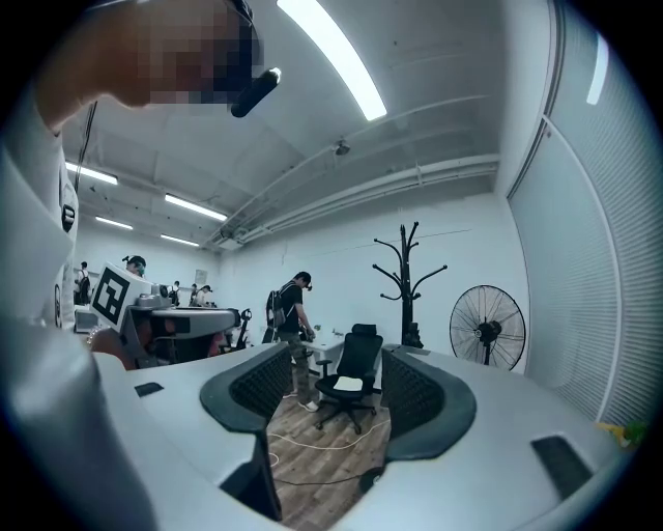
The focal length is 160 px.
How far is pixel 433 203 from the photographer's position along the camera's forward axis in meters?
1.834

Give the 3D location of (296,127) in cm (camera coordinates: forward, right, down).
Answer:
(176.2, -49.6, -196.9)

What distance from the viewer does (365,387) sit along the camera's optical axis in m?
1.257

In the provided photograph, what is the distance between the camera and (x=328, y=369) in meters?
2.048

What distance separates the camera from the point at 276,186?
289.6 cm

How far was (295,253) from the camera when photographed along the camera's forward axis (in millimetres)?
3138

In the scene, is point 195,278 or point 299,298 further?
point 195,278

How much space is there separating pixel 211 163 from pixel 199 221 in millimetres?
2483

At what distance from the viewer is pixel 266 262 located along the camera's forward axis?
12.046 feet

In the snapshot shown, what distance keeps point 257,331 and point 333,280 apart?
2.401 meters

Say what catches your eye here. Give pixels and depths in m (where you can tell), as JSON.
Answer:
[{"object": "office chair", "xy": [351, 373], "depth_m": 1.614}, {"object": "standing fan", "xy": [488, 330]}, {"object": "person", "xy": [295, 311], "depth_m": 1.790}]

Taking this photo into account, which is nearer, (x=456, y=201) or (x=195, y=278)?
(x=456, y=201)

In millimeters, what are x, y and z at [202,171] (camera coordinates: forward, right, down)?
(2279, -2548, -1857)

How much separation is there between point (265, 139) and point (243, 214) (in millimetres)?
2122

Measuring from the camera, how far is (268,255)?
3.671m

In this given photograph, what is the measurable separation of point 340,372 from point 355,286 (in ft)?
3.855

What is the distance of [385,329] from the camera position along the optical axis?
1.888 m

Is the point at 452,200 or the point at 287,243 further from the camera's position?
the point at 287,243
